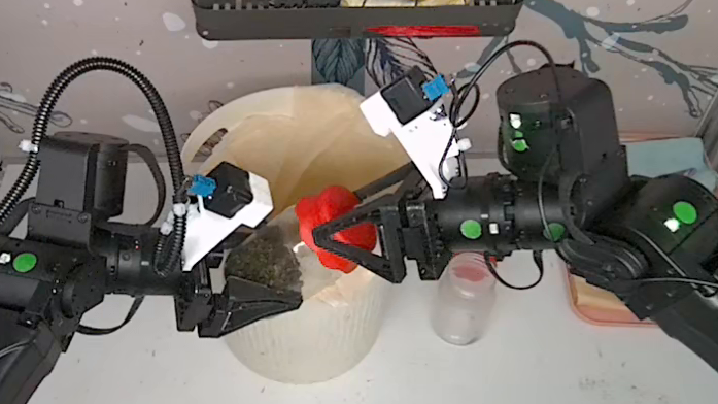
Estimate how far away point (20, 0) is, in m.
1.067
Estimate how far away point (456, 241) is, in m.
0.555
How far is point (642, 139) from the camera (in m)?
1.234
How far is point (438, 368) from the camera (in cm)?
100.1
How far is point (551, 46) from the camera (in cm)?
114.8
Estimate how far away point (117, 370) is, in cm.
99.1
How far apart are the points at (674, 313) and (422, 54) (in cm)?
76.6
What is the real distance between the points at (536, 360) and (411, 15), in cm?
48.3
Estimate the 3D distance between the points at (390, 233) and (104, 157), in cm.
22.4
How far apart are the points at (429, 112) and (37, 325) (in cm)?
30.5
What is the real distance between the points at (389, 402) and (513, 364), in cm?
18.2
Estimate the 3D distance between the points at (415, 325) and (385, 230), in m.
0.513
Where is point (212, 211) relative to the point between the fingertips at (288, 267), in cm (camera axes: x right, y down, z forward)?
-5.5, -4.8, -10.2
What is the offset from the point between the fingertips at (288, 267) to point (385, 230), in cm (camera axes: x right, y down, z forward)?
7.4, -3.5, -12.4
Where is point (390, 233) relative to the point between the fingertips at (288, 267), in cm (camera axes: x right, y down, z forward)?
7.7, -3.2, -12.7
